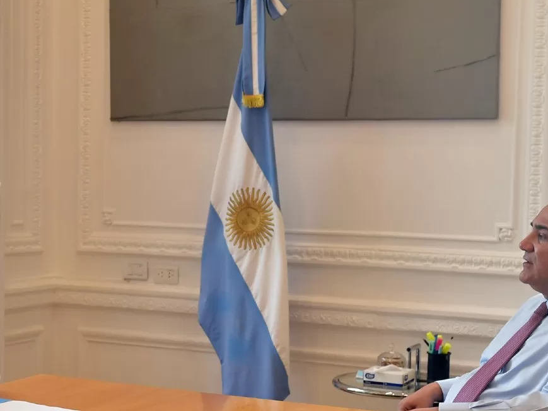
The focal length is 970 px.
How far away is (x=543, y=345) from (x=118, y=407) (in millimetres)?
1170

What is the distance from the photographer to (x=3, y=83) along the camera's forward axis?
4.35 m

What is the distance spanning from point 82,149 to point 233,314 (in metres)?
1.22

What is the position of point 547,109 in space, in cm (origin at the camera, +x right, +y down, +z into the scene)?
(110, -39, 399)

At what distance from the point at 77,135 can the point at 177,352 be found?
3.86ft

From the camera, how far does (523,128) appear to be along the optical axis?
13.3ft

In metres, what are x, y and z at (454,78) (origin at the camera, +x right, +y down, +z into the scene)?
(0.76, -0.53, 4.10)

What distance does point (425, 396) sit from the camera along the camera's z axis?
114 inches

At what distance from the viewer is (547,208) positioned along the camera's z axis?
114 inches

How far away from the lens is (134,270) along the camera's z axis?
467 centimetres

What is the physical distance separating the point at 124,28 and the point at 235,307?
1492mm

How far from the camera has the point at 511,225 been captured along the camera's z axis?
4.07 m

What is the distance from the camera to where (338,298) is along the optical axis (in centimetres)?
431

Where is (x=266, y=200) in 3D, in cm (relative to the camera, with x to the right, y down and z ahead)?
(-3, -2, 414)

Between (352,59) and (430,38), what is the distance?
1.13 feet

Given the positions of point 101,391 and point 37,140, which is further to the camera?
point 37,140

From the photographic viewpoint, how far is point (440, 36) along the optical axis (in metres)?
4.11

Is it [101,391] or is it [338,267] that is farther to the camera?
[338,267]

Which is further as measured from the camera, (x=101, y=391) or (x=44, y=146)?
(x=44, y=146)

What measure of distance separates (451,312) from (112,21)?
83.0 inches

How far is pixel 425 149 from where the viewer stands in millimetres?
4188
